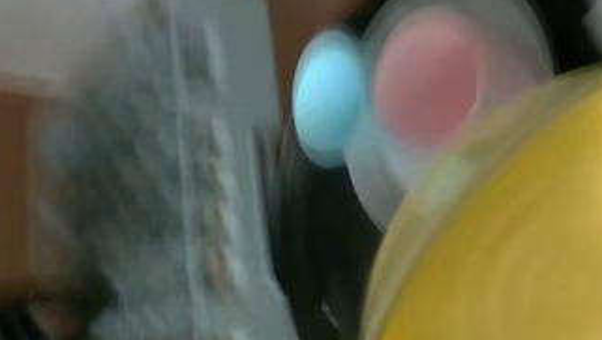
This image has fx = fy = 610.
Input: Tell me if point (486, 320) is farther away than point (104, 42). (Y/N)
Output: N
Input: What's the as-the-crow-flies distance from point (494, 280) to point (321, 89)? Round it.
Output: 0.32 m
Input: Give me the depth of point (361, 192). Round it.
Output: 0.48 m
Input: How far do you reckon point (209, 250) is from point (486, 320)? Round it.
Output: 0.44 m
